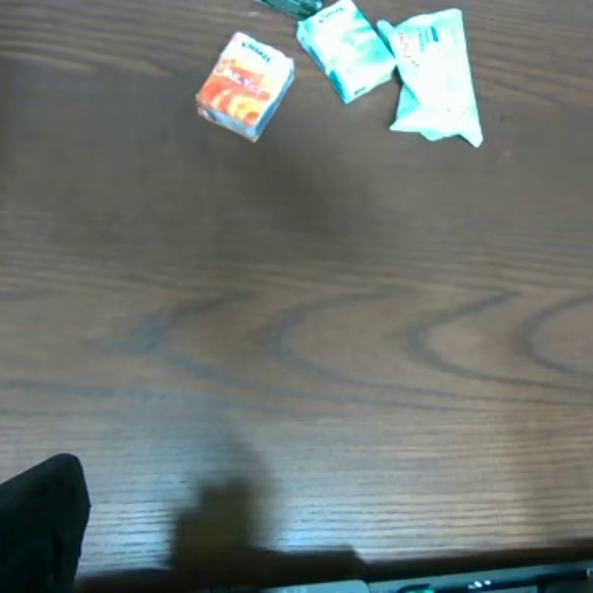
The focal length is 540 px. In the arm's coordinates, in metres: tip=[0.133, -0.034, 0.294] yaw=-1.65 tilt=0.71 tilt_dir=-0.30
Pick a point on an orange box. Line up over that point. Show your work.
Orange box: at (254, 73)
Where the gripper would land: (255, 441)
Error right in the image ≈ -0.016 m
Error up in the image ≈ 0.282 m
Image right, in the arm's axes = (cos(yaw), sin(yaw)) = (cos(-1.65), sin(-1.65)) = (-0.079, -0.997)
Image up, in the arm's axes = (-sin(yaw), cos(yaw)) = (0.997, -0.079)
Move = error right · image right + error up · image up = -0.016 · (-0.079, -0.997) + 0.282 · (0.997, -0.079) = (0.282, -0.006) m
Goal = tip + move = (0.133, -0.034) + (0.282, -0.006) = (0.415, -0.040) m
Distance to move = √(0.282² + (-0.006)²) = 0.282 m
Lined up already (within 0.02 m)? 0.282 ≥ 0.02, so no
